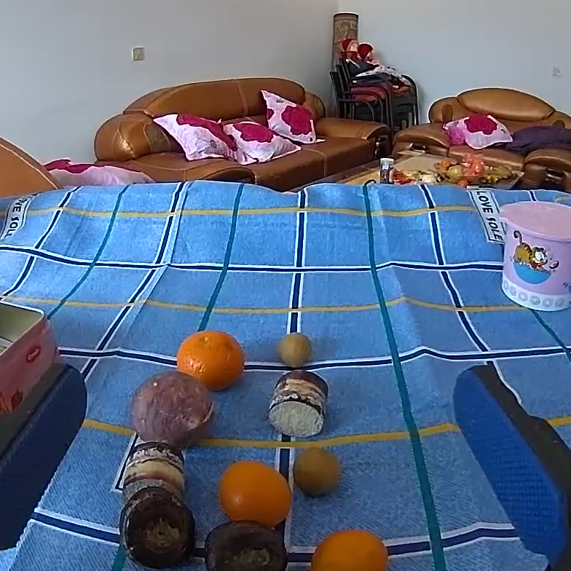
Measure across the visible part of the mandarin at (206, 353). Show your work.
Physical size: about 4.6 cm
Edge pixels: (185, 339), (241, 376)
Size in pixels = sqrt((241 - 185)^2 + (376 - 339)^2) = 67 px
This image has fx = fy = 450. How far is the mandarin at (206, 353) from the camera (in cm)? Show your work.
Distance from the camera = focal length * physical size / size in pixels = 450 * 4.6 / 67 = 30.9 cm
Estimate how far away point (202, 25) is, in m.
3.014
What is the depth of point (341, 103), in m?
3.971
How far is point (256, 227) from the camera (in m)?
0.502
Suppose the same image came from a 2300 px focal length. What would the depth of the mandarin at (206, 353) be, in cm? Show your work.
Distance from the camera = focal length * physical size / size in pixels = 2300 * 4.6 / 67 = 157.9 cm
